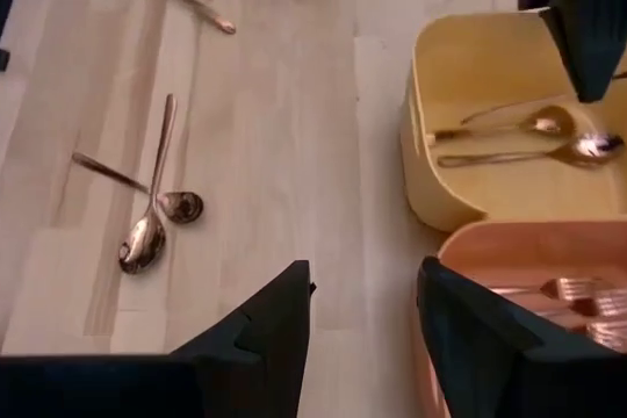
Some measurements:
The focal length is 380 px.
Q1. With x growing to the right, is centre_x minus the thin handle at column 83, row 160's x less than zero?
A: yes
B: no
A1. B

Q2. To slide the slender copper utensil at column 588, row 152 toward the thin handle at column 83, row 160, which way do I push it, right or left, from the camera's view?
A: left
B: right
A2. A

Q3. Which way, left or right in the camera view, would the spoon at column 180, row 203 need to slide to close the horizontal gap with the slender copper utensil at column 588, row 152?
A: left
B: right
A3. B

